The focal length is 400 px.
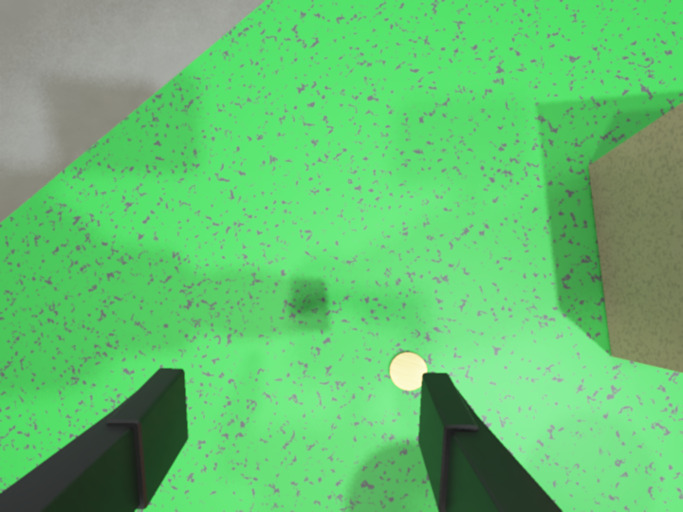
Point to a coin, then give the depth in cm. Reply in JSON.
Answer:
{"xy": [407, 371], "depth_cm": 20.1}

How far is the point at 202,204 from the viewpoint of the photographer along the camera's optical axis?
22.5cm

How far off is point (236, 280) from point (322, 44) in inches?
5.59

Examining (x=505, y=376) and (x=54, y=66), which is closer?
(x=505, y=376)

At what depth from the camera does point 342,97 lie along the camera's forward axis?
22.4 cm

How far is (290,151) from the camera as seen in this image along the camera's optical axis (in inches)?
8.79

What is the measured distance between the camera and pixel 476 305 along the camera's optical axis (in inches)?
8.00

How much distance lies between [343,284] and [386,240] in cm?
3.3

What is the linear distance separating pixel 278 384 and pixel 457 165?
5.85 inches

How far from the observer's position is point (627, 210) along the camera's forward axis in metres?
0.175

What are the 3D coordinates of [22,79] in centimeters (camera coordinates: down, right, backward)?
(-21.1, -38.1, -47.9)

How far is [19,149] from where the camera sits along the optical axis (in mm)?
550

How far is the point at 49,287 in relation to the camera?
0.750 ft

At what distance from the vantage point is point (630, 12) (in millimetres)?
213

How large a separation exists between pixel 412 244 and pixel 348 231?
3.4 cm

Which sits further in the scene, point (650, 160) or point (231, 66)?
point (231, 66)

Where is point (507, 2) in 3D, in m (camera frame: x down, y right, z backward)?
(-0.139, 0.091, -0.220)

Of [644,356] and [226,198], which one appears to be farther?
[226,198]
